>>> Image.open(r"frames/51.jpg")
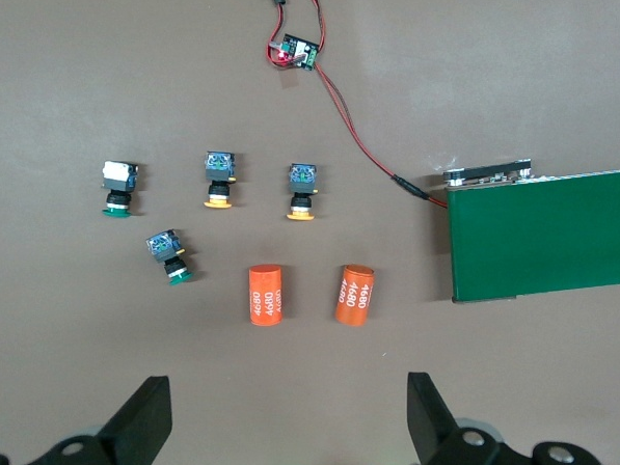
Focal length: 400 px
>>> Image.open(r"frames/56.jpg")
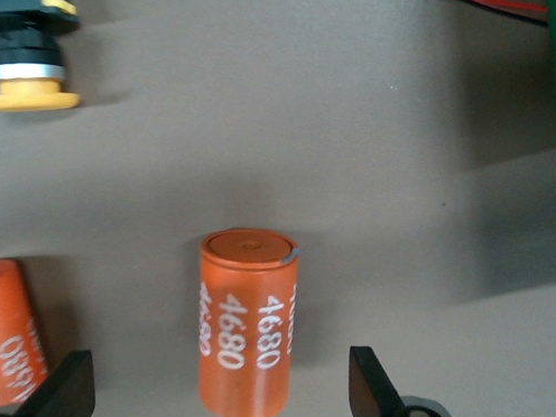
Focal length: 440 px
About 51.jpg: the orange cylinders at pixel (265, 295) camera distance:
57 centimetres
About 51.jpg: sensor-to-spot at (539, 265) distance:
52 centimetres
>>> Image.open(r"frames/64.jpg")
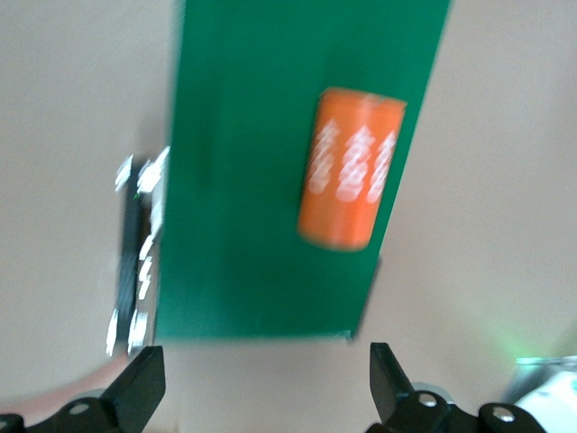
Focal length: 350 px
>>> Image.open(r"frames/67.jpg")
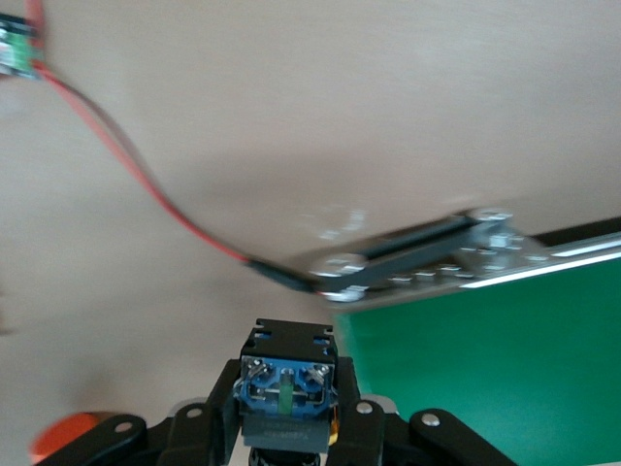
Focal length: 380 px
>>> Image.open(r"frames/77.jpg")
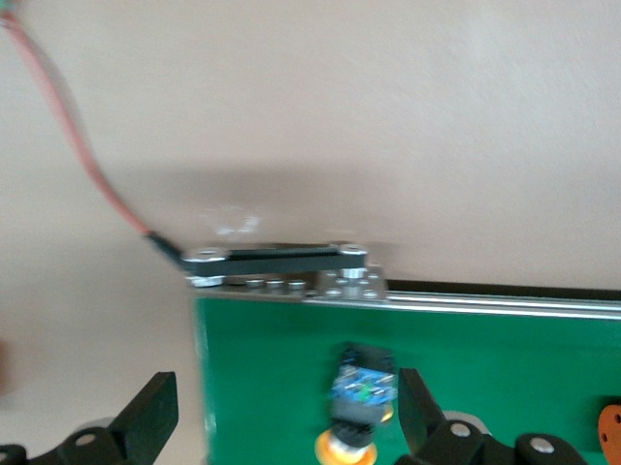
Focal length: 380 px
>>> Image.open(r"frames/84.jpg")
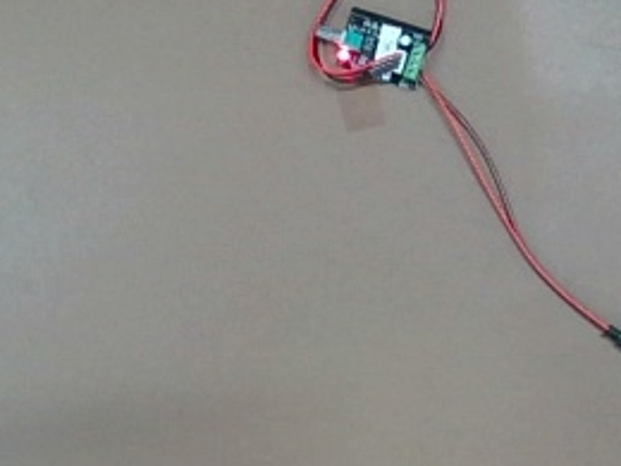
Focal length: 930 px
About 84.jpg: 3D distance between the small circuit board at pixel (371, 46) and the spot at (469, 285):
15 centimetres
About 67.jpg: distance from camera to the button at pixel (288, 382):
13 centimetres
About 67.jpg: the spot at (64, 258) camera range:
29 centimetres
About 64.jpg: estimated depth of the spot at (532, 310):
43 centimetres
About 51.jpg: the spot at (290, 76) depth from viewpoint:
56 centimetres
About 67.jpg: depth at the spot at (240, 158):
26 centimetres
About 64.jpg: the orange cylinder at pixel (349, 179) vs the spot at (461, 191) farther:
the spot at (461, 191)
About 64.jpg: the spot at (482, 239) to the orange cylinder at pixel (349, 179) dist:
24 centimetres
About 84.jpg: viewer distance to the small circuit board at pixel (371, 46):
56 centimetres
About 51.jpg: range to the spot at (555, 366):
62 centimetres
